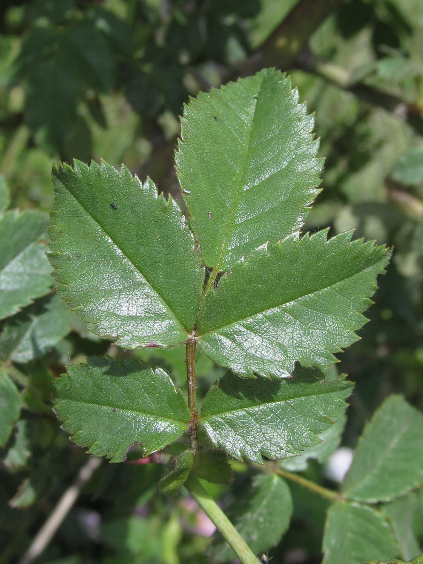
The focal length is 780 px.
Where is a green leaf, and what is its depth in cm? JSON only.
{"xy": [246, 165], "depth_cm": 11.3}
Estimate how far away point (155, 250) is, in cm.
10.9
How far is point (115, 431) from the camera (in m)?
0.108
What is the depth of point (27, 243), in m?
0.139
